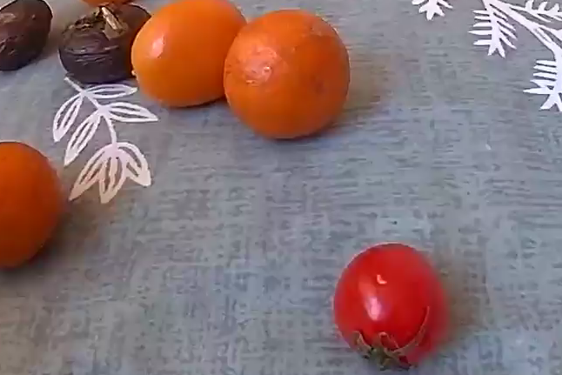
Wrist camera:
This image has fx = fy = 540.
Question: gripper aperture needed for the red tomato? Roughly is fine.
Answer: From the image, the width of the red tomato is estimated at 26 millimetres.

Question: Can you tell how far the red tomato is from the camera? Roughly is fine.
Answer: Relative to the camera, the red tomato sits at a depth of 110 millimetres.

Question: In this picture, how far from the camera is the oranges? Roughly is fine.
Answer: The oranges lies at roughly 143 millimetres from the camera.

